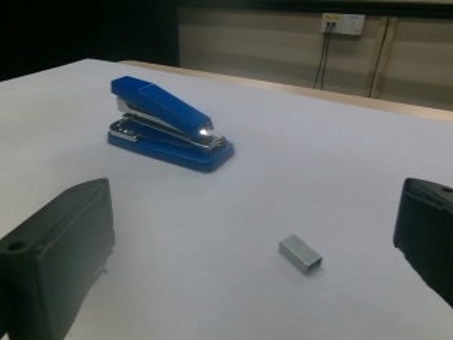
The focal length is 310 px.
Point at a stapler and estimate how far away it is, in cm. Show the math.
Position in the image: (163, 131)
Endpoints: (160, 159), (178, 99)
Size in the image = √((178 - 160)² + (159 - 99)²) = 63 px
Actual size ≈ 5.8 cm
Distance = focal length · actual size / size in the image = 310 · 5.8 / 63 = 28.5 cm
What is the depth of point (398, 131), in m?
0.33
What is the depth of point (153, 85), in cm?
30.0
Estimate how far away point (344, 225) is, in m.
0.21
